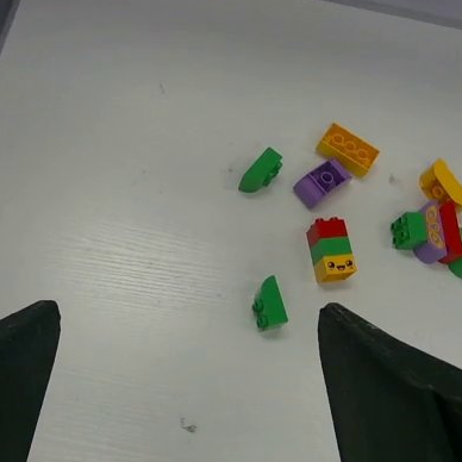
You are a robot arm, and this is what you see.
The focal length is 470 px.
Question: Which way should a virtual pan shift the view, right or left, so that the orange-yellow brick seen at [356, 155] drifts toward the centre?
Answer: right

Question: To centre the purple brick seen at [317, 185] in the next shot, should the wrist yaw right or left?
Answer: right

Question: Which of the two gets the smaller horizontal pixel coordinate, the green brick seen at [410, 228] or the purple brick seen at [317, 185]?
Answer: the purple brick

